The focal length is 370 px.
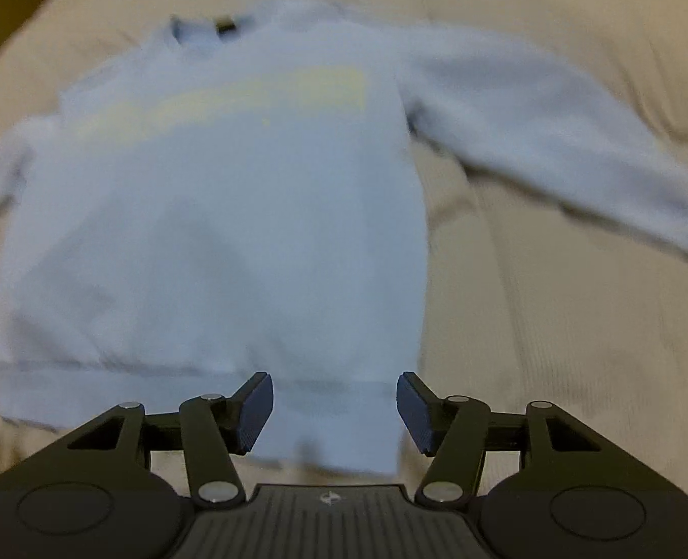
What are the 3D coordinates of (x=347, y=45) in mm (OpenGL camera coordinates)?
(6, 260, -360)

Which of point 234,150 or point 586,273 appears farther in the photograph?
point 234,150

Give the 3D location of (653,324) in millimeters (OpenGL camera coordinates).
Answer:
(256, -33, -231)

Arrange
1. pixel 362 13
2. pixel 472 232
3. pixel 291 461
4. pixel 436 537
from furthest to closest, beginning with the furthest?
pixel 362 13
pixel 472 232
pixel 291 461
pixel 436 537

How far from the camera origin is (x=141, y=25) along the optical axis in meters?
0.448

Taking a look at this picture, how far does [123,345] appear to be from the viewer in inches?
9.59

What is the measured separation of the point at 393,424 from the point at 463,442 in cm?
15.2

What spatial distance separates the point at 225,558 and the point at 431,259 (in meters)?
0.241

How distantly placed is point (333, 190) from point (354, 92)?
12.0 centimetres

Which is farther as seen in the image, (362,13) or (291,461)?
(362,13)

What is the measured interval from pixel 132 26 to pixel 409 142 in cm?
53.4

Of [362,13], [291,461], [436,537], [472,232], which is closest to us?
[436,537]

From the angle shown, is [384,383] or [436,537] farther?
[384,383]

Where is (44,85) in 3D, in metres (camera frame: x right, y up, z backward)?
(-0.503, 0.340, -0.423)

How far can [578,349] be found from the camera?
22.5 cm

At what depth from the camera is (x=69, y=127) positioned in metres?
0.371

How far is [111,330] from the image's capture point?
246mm

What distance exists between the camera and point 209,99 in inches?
13.74

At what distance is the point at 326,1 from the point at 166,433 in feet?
1.721

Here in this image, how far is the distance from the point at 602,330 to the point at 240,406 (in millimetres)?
256

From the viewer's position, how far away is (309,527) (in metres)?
0.047

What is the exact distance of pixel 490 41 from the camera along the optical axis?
0.308 m

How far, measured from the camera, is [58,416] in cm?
22.6
